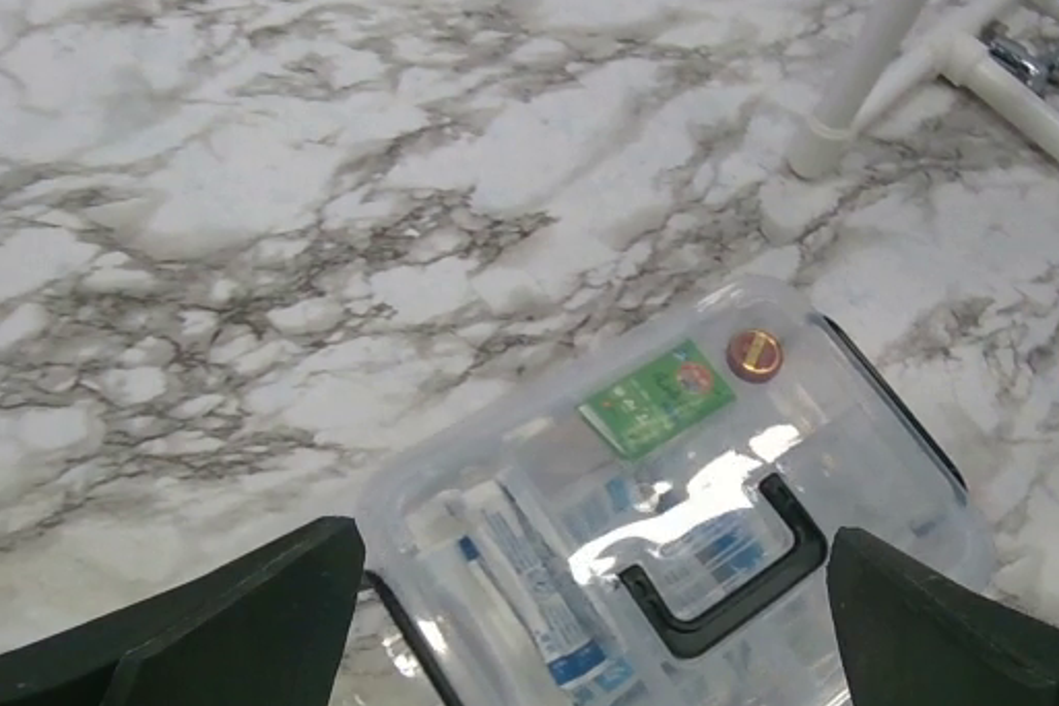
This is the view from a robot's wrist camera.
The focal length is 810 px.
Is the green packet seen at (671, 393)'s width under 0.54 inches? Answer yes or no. No.
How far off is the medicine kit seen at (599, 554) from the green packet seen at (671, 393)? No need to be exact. Roughly 3 inches in a straight line.
